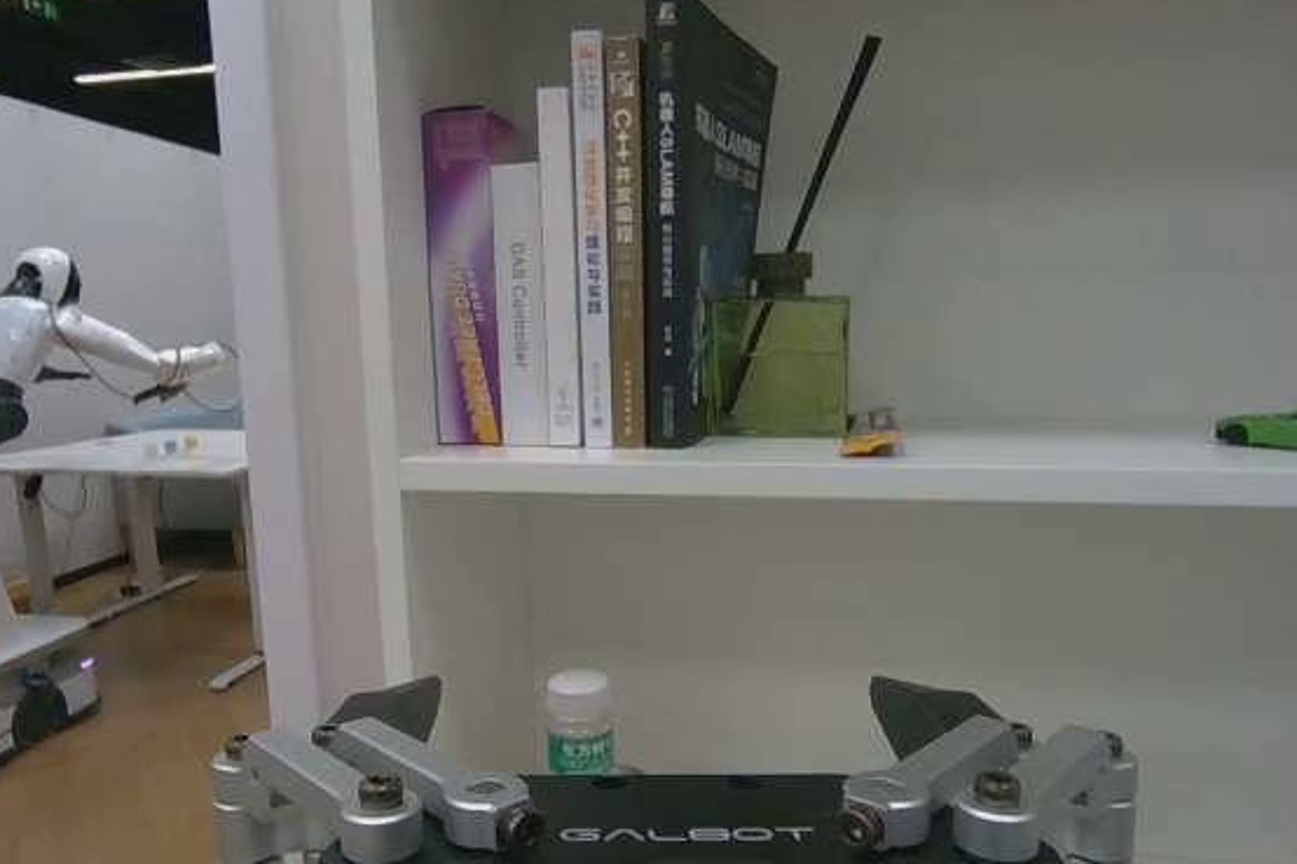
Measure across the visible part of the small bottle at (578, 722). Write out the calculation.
Real span: about 3.9 cm
Edge pixels: (549, 723), (612, 721)
Apparent span = sqrt((612 - 549)^2 + (723 - 721)^2) = 63 px
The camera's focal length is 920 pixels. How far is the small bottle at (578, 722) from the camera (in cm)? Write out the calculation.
Depth = focal length * real span / apparent span = 920 * 3.9 / 63 = 57.0 cm
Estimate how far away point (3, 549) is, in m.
3.597
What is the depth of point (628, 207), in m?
0.531
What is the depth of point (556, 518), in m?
0.772
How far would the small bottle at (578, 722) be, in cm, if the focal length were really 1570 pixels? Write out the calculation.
Depth = focal length * real span / apparent span = 1570 * 3.9 / 63 = 97.2 cm
